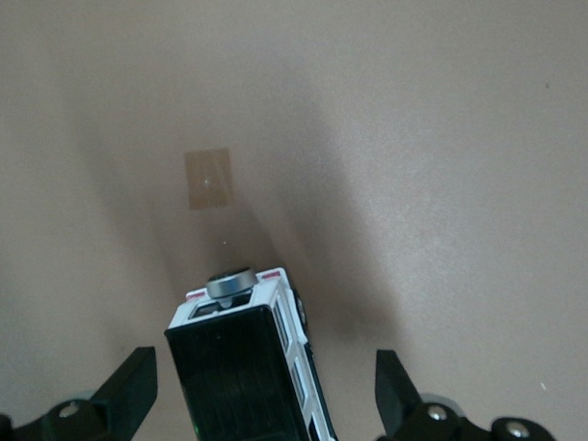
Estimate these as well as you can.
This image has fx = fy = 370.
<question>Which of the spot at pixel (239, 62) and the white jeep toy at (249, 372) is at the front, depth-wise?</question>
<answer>the white jeep toy at (249, 372)</answer>
